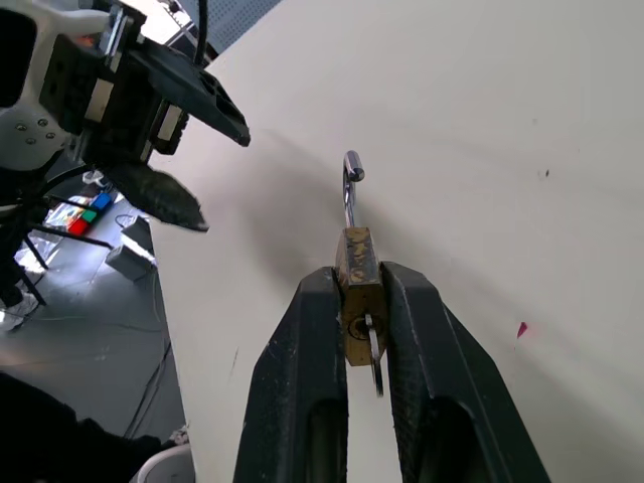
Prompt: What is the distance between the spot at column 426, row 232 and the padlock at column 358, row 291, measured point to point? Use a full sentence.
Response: The padlock at column 358, row 291 lies at a distance from the spot at column 426, row 232 of about 13.1 cm.

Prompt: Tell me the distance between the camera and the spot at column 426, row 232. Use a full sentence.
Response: The distance from the camera to the spot at column 426, row 232 is 20.7 cm.

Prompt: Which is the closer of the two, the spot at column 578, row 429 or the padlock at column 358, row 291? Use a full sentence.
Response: When the spot at column 578, row 429 and the padlock at column 358, row 291 are compared by distance to the camera, the closer is the padlock at column 358, row 291.

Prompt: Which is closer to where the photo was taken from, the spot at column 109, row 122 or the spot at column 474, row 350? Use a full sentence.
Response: Out of the spot at column 109, row 122 and the spot at column 474, row 350, closest to the camera is the spot at column 474, row 350.

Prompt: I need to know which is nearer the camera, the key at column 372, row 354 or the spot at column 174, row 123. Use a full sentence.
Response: Comparing how far the key at column 372, row 354 and the spot at column 174, row 123 are from the camera, the nearer is the key at column 372, row 354.

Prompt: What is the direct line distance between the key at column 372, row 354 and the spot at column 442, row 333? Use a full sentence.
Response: Measured point to point, the key at column 372, row 354 and the spot at column 442, row 333 are 2.3 cm apart.

